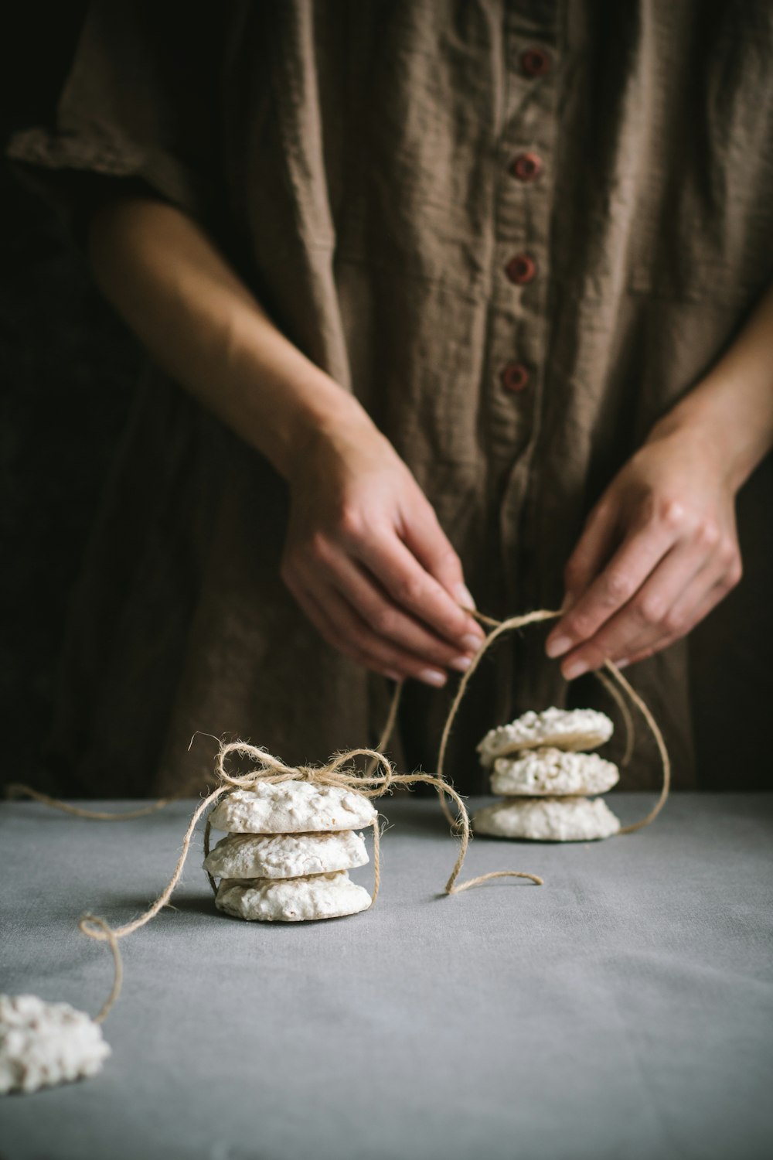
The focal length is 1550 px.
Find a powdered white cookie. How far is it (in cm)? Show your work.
Pixel: (292, 809)
Endpoints: (212, 811), (372, 806)
Apparent span = sqrt((372 - 212)^2 + (811 - 806)^2) = 160 px
Real span ≈ 7.2 cm
Depth = focal length * real span / apparent span = 1550 * 7.2 / 160 = 69.8 cm
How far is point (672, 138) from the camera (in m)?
0.982
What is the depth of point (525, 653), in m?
0.987
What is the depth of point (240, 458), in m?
1.015
